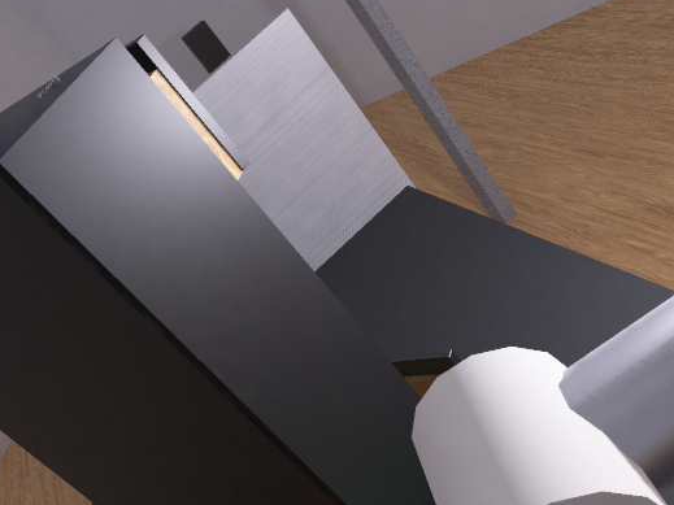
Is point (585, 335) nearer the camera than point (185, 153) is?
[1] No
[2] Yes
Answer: 1
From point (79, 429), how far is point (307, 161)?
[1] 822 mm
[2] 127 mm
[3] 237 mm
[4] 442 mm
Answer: 1
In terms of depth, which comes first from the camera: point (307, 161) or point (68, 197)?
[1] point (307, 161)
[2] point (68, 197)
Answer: 2
